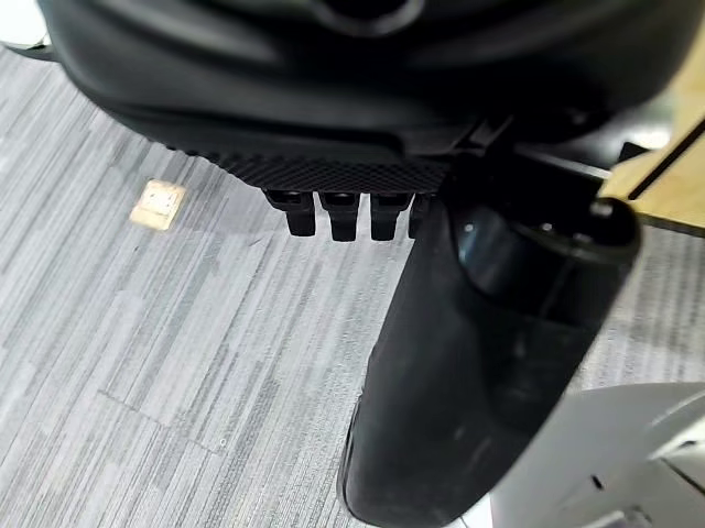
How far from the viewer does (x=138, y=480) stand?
2.089ft

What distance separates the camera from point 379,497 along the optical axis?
0.086m

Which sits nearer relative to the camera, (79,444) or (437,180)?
(437,180)

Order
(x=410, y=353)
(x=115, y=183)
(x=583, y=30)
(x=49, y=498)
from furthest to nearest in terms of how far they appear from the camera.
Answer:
(x=115, y=183) → (x=49, y=498) → (x=410, y=353) → (x=583, y=30)

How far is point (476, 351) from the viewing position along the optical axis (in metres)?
0.053

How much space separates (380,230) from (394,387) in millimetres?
99

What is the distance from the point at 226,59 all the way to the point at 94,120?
1310 mm

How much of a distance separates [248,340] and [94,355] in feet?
1.189

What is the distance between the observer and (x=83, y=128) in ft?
3.206

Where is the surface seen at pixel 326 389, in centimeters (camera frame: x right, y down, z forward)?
(-8.2, 20.8, 62.6)

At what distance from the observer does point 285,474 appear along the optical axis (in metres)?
0.597

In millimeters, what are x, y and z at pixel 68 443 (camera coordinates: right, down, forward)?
(-622, 340, 682)

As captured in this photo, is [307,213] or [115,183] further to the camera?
[115,183]

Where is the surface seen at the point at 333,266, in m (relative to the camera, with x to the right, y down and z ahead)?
(-0.077, -0.025, 0.696)

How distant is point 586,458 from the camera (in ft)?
0.580

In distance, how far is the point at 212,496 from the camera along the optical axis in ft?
1.987

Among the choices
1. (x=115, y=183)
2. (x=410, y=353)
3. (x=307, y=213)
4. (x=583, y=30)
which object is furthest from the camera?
(x=115, y=183)

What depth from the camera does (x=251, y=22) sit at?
1.48 inches

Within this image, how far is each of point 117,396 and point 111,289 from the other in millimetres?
244

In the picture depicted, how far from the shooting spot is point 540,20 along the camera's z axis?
37mm

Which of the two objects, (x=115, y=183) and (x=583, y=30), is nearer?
(x=583, y=30)

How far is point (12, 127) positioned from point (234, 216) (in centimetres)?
95.5

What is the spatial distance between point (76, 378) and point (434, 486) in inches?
36.71
